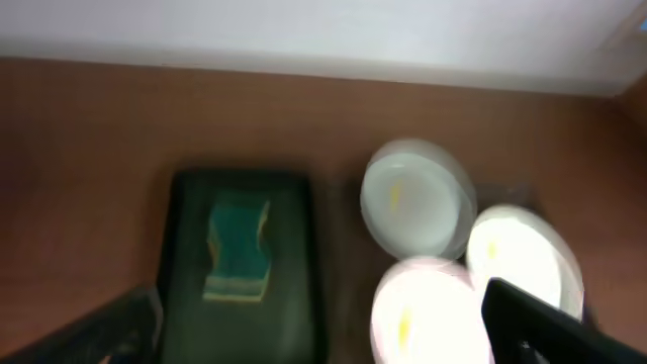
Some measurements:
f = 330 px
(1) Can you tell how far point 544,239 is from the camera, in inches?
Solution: 21.4 inches
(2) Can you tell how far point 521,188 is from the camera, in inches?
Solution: 24.3 inches
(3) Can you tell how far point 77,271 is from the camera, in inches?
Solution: 14.8 inches
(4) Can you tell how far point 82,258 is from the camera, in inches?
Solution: 15.2 inches
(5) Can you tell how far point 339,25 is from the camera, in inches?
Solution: 23.6 inches
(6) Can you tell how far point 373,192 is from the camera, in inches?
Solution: 20.2 inches
